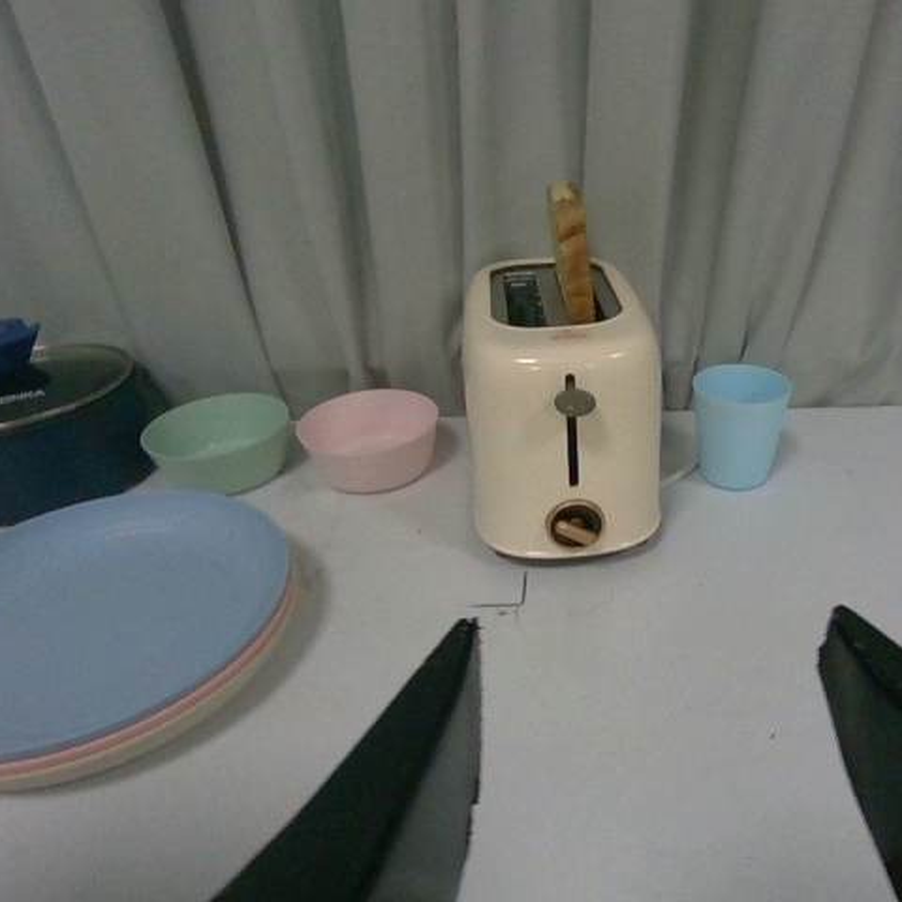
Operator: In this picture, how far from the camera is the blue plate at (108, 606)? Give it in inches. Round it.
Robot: Approx. 19 in
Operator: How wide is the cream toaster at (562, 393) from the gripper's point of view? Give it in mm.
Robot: Approx. 124 mm
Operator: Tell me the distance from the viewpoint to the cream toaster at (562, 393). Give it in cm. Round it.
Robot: Approx. 44 cm
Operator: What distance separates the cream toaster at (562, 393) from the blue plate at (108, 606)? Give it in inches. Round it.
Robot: Approx. 13 in
